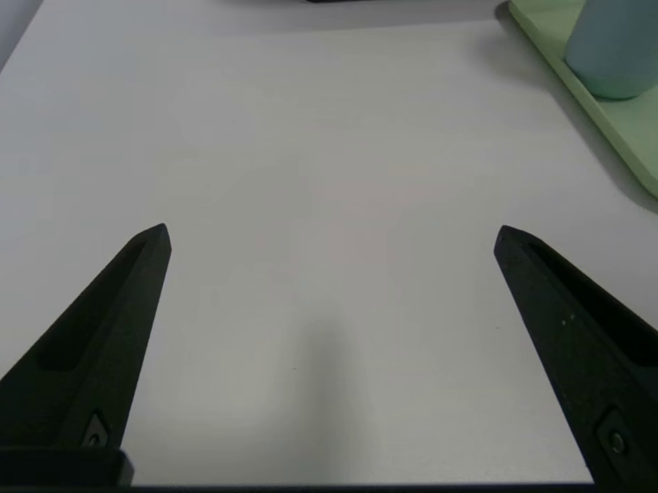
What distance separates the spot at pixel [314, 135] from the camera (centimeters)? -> around 29.8 centimeters
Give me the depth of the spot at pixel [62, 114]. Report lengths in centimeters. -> around 31.4 centimeters
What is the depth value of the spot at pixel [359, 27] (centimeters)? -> around 38.2 centimeters
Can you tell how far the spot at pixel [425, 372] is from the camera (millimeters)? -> around 204 millimeters
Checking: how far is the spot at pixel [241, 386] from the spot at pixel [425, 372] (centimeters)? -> around 8.4 centimeters
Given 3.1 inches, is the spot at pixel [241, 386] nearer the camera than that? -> no
